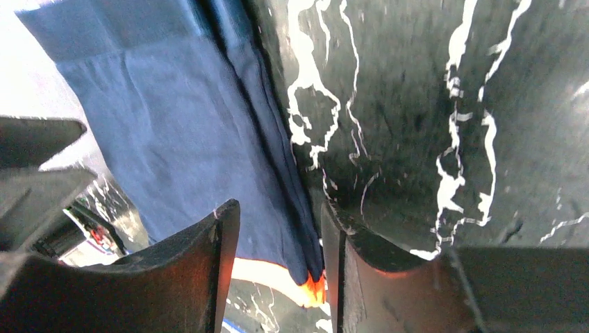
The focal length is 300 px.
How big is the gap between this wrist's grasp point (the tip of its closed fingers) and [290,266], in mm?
47

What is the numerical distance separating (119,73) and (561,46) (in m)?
0.195

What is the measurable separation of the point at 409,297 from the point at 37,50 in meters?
0.316

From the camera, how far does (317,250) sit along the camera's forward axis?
173mm

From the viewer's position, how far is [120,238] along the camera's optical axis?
0.451 meters

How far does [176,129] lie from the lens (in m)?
0.169

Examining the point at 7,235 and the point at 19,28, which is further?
the point at 19,28

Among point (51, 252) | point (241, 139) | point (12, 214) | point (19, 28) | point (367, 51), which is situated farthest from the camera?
point (51, 252)

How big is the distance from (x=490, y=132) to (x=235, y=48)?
9.6 centimetres

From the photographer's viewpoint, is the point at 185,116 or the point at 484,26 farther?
the point at 185,116

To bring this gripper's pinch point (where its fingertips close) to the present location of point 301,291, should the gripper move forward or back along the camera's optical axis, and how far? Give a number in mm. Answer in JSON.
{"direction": "forward", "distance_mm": 32}

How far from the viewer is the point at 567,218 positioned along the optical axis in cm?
9.4

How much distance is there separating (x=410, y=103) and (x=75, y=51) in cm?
19.5

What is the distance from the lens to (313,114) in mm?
126

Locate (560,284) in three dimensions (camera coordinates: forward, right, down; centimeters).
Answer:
(3.1, 2.8, 1.2)

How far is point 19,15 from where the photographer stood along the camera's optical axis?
0.590ft

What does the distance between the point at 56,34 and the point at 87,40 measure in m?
0.026

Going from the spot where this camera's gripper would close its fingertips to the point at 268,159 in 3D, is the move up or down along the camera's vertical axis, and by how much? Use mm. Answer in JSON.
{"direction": "up", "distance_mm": 22}

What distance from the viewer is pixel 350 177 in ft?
0.440

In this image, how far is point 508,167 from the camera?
95mm

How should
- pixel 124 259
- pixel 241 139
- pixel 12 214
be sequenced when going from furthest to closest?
pixel 12 214 > pixel 241 139 > pixel 124 259

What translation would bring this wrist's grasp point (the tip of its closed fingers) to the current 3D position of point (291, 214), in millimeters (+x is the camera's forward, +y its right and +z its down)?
(10, 6, 6)

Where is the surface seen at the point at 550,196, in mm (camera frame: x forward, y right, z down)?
(93, 80, 8)

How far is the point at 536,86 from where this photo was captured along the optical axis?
3.15 inches

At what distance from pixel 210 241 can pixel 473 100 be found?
91 millimetres

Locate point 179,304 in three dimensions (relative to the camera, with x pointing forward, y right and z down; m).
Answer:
(0.067, -0.026, 0.030)

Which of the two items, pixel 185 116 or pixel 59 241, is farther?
pixel 59 241
